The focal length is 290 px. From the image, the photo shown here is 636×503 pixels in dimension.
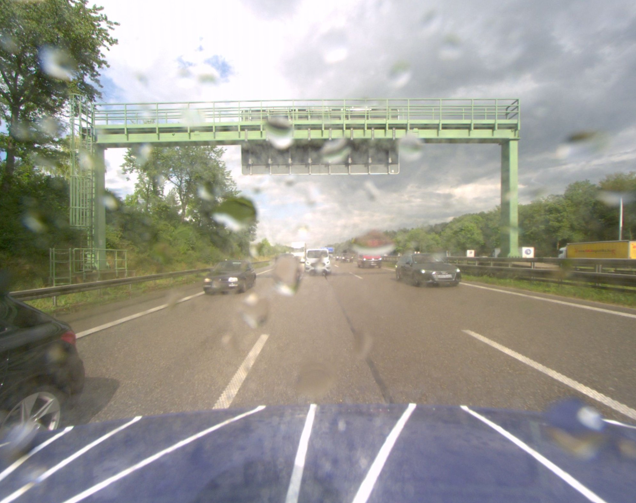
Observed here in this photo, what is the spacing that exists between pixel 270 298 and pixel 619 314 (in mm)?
10096

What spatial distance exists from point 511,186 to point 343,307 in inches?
428

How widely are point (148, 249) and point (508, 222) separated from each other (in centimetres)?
2369

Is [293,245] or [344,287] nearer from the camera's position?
[344,287]

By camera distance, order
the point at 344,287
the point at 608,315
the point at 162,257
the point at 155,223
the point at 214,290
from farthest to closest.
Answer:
the point at 155,223 > the point at 162,257 > the point at 344,287 > the point at 214,290 > the point at 608,315

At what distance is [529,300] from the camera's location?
9216 millimetres

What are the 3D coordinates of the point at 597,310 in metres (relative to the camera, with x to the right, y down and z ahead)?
(7.39, 1.57, 7.82)

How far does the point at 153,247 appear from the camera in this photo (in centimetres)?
2273

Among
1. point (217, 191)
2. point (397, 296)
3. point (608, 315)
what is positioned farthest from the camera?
point (217, 191)

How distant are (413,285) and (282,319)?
25.4 feet

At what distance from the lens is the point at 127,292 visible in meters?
13.4

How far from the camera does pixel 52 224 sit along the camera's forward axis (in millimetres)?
15639

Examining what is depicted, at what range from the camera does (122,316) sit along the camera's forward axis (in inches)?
337

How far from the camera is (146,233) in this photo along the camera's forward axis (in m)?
23.0

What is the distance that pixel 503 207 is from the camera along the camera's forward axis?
14533mm

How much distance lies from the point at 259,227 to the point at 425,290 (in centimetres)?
4794

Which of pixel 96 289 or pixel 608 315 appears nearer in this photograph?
pixel 608 315

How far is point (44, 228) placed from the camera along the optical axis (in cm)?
1443

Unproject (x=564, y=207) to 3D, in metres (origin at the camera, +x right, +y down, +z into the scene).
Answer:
(59.76, -10.56, 72.21)

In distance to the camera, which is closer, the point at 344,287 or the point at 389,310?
the point at 389,310

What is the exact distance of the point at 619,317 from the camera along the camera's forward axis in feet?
24.2

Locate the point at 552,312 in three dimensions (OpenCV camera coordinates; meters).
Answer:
(5.97, 1.56, 7.54)

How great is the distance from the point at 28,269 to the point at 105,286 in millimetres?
3619
